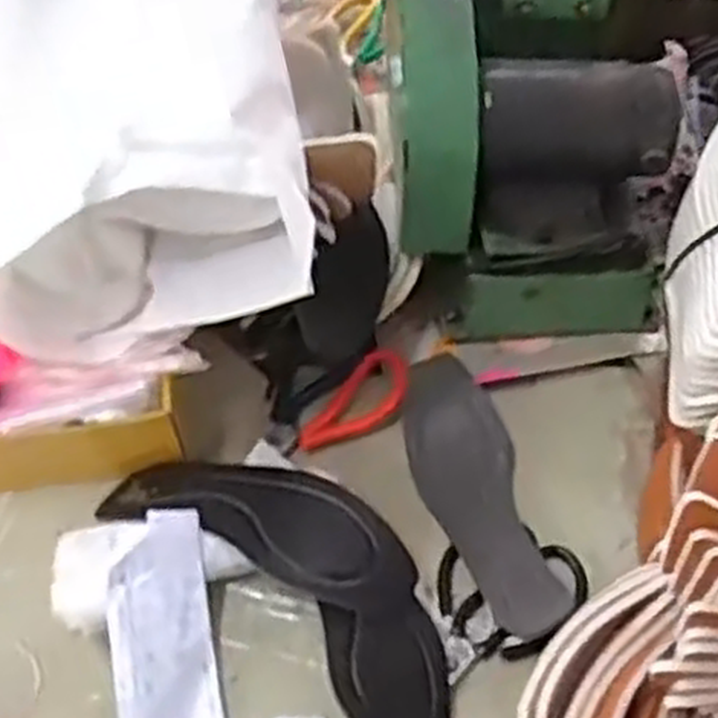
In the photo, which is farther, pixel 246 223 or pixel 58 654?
pixel 58 654

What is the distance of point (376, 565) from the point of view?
67.1cm

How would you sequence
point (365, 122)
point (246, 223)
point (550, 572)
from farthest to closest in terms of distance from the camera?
point (365, 122), point (550, 572), point (246, 223)

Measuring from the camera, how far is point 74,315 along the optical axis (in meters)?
0.66

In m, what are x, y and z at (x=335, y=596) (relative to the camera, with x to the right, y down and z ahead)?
(-0.015, 0.155, 0.659)

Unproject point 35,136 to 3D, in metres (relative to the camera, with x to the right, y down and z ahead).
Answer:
(-0.185, -0.128, 0.608)

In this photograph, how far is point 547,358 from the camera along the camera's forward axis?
0.81m

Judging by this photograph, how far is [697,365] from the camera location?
2.101ft

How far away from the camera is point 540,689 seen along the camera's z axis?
2.016 ft

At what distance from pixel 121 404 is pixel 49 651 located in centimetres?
17.5

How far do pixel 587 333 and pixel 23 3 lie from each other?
1.546ft

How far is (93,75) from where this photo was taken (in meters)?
0.62

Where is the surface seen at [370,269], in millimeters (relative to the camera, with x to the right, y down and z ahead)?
(9, -66, 756)

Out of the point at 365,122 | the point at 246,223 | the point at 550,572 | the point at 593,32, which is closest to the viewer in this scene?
the point at 246,223

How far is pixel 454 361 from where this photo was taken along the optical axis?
2.598 feet

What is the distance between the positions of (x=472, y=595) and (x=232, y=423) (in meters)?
0.24

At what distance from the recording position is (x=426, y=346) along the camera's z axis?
0.85 m

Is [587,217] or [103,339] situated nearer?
[103,339]

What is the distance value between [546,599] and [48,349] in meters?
0.36

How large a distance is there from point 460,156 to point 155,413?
28.1cm

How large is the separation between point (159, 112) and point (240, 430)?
287 millimetres

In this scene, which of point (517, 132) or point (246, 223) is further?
point (517, 132)

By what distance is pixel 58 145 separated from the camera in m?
0.60
